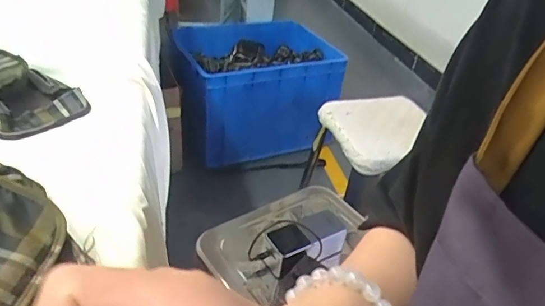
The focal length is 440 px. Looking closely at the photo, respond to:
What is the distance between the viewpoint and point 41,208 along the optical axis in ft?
1.133

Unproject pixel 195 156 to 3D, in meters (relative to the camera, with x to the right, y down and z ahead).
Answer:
(-0.294, 0.014, 1.688)

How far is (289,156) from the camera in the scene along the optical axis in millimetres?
1844

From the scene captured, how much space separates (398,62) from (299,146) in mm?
1288

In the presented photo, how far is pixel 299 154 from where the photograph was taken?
185.8 centimetres

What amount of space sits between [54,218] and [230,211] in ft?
4.604

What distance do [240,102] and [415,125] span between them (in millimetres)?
634

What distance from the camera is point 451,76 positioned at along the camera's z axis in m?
0.281

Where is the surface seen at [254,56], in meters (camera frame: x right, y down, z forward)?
(-0.078, -0.414, 1.896)

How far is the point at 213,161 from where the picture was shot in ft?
5.524

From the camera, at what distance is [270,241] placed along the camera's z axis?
0.671 m

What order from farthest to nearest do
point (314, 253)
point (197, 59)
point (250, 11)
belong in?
point (250, 11)
point (197, 59)
point (314, 253)

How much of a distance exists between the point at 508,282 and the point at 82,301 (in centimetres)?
15.8

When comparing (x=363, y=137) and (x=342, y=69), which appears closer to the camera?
(x=363, y=137)

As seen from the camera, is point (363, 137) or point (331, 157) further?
point (331, 157)

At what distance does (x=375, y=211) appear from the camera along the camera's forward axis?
1.321 feet

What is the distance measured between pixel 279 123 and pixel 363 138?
0.641 m

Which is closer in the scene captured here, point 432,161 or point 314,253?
point 432,161

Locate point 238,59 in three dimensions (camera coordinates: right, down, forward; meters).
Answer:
(-0.143, -0.395, 1.866)

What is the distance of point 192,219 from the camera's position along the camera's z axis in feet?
5.406

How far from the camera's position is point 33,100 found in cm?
53.7

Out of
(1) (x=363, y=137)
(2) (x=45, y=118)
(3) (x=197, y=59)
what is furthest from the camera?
(3) (x=197, y=59)

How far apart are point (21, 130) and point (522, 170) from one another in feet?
1.651
